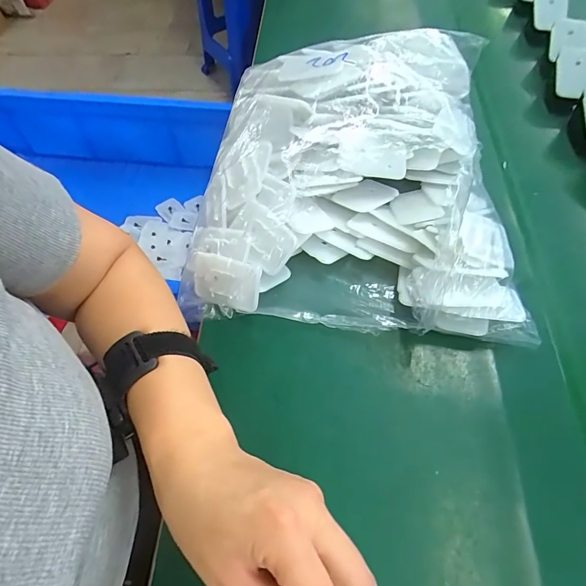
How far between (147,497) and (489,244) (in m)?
0.329

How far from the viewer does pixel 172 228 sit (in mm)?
710

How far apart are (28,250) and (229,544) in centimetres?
18.9

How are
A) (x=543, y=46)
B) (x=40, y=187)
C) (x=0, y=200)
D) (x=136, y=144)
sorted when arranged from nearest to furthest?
(x=0, y=200) → (x=40, y=187) → (x=543, y=46) → (x=136, y=144)

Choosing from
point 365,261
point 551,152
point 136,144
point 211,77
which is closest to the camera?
point 365,261

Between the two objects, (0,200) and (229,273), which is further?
(229,273)

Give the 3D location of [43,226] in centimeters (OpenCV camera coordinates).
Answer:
(-14.6, -3.9, 22.8)

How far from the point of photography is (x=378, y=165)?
13.82 inches

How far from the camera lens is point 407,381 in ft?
1.023

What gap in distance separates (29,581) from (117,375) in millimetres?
114

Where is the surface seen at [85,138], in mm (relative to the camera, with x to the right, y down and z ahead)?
(-407, -303, 764)

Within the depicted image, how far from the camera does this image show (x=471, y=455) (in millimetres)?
280

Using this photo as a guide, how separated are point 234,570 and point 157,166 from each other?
2.499ft

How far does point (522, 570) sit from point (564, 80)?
1.617 ft

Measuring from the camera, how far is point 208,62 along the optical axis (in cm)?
155.4

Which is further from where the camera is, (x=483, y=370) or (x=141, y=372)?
(x=483, y=370)

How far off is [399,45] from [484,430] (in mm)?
364

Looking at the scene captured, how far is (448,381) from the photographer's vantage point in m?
0.308

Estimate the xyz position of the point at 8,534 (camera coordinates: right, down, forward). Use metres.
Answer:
(-0.112, 0.095, 0.153)

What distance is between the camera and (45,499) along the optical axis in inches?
6.50

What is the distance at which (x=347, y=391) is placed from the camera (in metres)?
0.315

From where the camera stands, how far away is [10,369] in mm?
171

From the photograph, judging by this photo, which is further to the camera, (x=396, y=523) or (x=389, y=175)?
(x=389, y=175)
